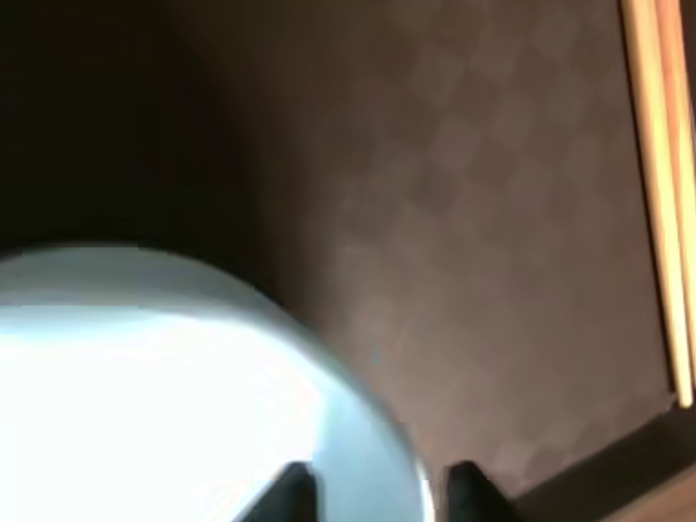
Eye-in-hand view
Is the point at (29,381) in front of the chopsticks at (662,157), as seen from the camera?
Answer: Yes.
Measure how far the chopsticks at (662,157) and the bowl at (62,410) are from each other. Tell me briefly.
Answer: Approximately 6.6 inches.
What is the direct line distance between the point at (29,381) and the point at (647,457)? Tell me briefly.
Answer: My estimate is 7.1 inches.
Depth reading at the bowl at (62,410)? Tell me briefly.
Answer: 5.0 inches or so.
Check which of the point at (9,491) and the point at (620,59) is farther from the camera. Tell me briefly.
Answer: The point at (620,59) is farther.
